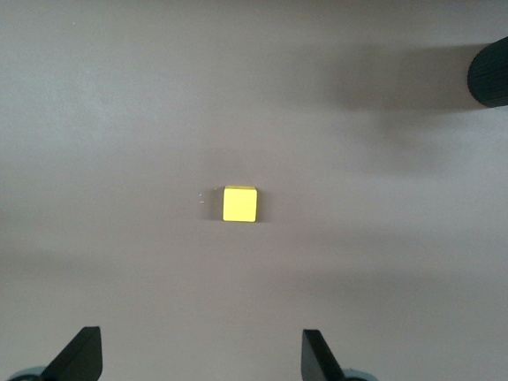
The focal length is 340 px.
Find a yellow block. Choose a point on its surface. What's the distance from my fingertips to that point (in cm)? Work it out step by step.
Where the fingertips would meet: pixel (204, 338), depth ≈ 16.4 cm
Yellow block: pixel (239, 198), depth ≈ 51.8 cm
Ahead = object depth - fingertip depth = 51.8 - 16.4 = 35.4 cm
Right of the fingertips ≈ 2.9 cm
Down from the fingertips ≈ -8.3 cm
Straight-line distance = √(ahead² + right² + down²) = √(35.4² + 2.9² + (-8.3)²) = 36.5 cm
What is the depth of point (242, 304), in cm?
60.4
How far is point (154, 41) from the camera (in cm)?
53.0
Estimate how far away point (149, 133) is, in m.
0.556
